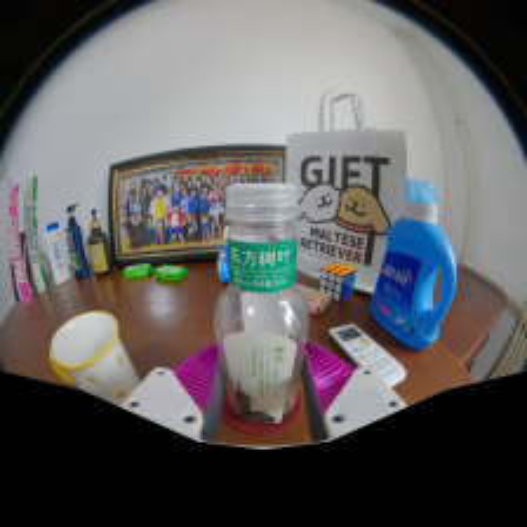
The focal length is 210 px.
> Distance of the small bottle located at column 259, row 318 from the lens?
10.1 cm
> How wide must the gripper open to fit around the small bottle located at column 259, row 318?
4.9 cm
